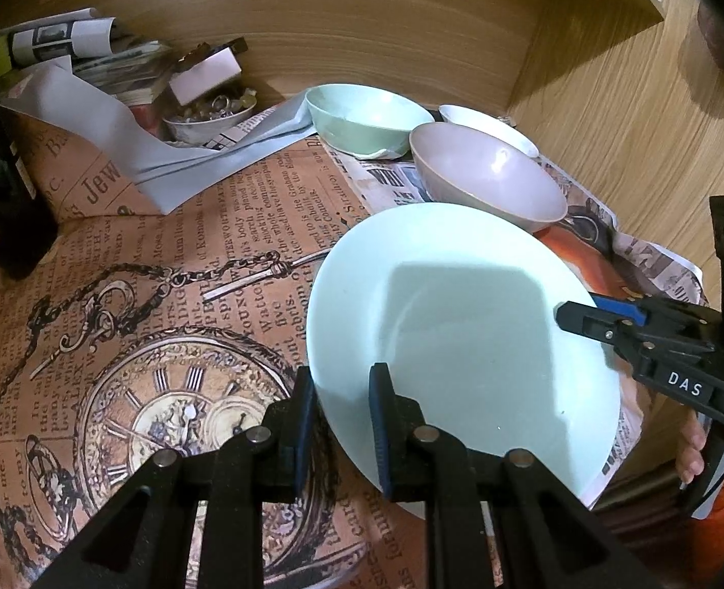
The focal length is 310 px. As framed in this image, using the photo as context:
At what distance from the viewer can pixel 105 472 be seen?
0.090 metres

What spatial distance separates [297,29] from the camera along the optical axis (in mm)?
266

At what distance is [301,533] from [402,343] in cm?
10.2

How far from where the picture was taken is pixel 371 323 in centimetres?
15.1

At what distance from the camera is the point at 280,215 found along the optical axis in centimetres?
22.5

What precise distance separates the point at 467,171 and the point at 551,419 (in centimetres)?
25.3

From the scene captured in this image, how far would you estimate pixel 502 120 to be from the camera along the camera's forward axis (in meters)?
0.431

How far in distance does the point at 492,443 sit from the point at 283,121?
337 mm

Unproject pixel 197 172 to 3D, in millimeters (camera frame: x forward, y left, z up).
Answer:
(236, 145, 109)

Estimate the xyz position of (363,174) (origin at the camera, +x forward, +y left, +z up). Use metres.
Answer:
(0.285, -0.003, 0.115)

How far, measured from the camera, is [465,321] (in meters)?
0.173

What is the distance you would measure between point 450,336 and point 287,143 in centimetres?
25.2

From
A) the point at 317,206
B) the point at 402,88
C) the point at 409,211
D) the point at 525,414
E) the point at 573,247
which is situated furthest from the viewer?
the point at 402,88

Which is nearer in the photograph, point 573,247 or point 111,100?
point 111,100

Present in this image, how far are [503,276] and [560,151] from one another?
0.321m

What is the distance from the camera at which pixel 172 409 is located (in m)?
0.122

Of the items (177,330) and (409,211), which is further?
(409,211)

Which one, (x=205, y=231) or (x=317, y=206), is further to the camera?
(x=317, y=206)

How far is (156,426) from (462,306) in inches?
6.92

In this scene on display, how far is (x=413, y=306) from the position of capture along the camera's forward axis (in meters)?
0.168

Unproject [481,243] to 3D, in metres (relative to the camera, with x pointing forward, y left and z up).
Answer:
(0.201, -0.081, 0.034)

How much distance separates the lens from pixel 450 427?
13.5cm

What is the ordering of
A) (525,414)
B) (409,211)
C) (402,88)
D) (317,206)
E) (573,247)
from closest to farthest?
(525,414), (409,211), (317,206), (573,247), (402,88)
